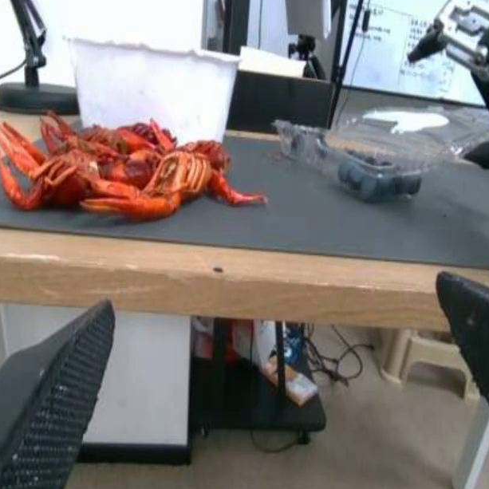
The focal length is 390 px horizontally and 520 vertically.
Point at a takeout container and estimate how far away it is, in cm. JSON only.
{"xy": [130, 83], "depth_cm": 43.2}
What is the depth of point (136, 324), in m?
1.001
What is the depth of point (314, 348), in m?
1.622
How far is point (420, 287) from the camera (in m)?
0.242
